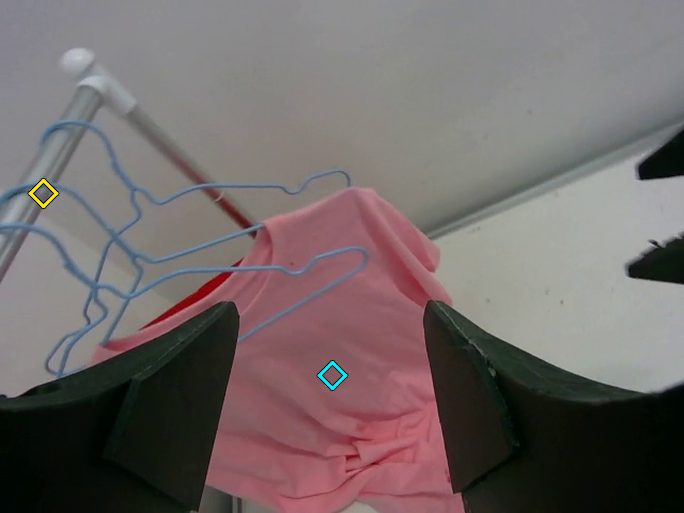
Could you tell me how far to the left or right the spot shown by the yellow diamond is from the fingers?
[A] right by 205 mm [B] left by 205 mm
B

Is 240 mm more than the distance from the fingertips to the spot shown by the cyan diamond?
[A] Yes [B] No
B

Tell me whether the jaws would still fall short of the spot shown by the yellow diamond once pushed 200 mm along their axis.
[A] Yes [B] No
B

